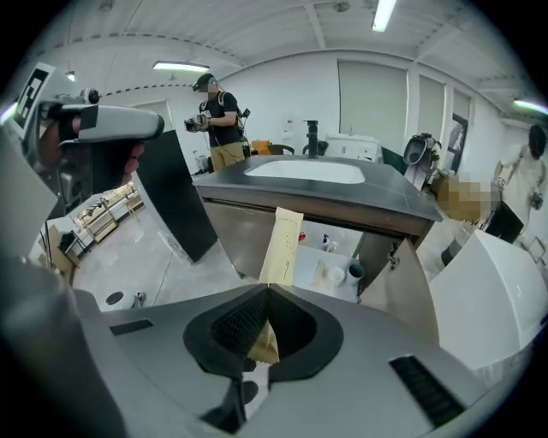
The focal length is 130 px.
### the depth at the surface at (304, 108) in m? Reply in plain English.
The surface at (304, 108) appears at a camera distance of 2.320 metres.

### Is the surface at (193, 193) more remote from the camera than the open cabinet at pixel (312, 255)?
yep

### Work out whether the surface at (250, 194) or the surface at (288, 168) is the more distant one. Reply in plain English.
Of the pair the surface at (250, 194) and the surface at (288, 168), the one farther out is the surface at (288, 168).

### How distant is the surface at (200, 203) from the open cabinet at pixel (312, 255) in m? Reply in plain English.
As the crow flies, the open cabinet at pixel (312, 255) to the surface at (200, 203) is 0.972 metres.

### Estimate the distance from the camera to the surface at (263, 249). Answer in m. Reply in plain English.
The camera is separated from the surface at (263, 249) by 0.524 metres.

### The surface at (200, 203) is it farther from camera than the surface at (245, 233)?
yep

